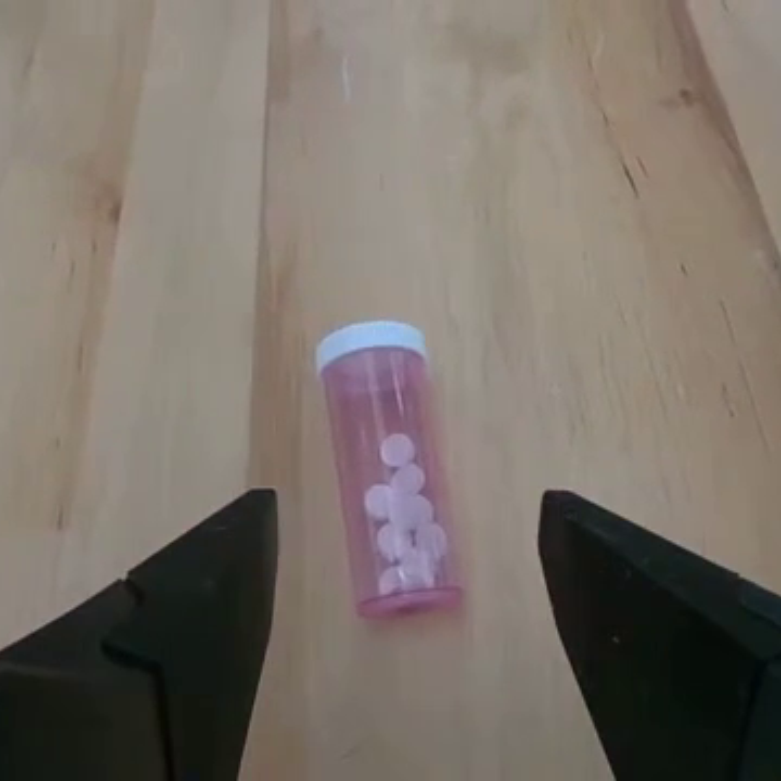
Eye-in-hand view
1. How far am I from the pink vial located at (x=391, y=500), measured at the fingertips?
0.053 meters
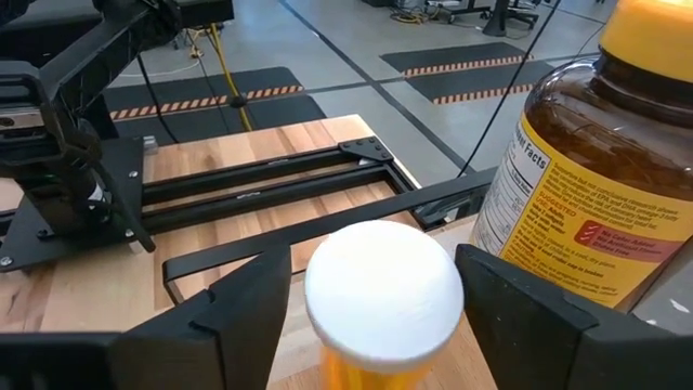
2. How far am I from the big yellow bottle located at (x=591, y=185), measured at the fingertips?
0.068 meters
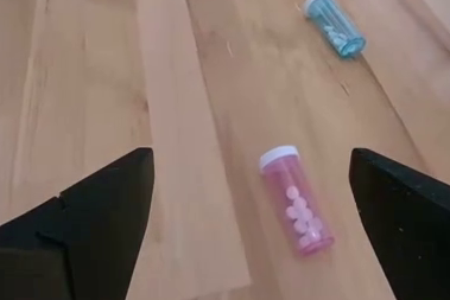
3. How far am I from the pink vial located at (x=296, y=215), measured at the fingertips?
0.142 meters
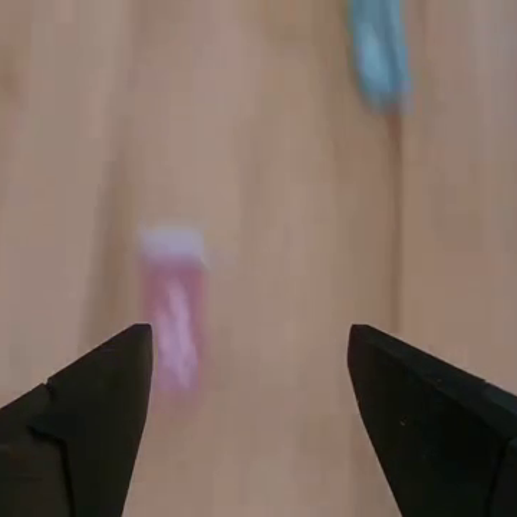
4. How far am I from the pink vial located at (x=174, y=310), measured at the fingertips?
0.093 meters
